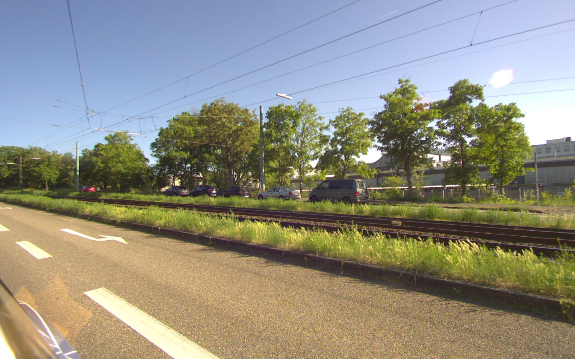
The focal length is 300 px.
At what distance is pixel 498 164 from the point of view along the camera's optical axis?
76.0ft

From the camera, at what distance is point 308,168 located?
39455 millimetres

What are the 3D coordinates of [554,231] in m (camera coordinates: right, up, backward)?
(8.19, -1.55, -9.02)

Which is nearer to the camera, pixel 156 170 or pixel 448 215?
pixel 448 215

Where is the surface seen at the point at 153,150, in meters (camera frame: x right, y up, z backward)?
(-20.05, 4.12, -46.12)

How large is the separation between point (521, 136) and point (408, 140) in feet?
27.3

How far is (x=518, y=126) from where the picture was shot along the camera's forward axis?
885 inches

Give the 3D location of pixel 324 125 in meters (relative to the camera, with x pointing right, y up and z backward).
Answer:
(5.35, 6.69, -38.95)

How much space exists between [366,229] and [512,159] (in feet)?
63.7

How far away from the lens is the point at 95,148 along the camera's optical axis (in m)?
74.6

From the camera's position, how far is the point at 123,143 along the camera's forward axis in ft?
214

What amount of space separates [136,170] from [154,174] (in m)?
3.69

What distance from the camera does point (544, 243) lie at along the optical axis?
725cm

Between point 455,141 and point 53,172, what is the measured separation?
93.5 metres

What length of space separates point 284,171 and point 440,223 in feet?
101

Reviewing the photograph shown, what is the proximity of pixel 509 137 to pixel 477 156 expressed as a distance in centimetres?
254

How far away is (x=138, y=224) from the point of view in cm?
1016

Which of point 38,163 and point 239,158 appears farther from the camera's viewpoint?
point 38,163

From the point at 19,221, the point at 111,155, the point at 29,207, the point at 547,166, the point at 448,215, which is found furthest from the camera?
the point at 111,155

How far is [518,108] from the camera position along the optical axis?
73.6ft

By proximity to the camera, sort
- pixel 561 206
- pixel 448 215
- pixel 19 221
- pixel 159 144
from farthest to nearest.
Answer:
pixel 159 144 > pixel 561 206 > pixel 19 221 > pixel 448 215

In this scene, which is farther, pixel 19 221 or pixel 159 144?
pixel 159 144

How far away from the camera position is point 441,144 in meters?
24.4
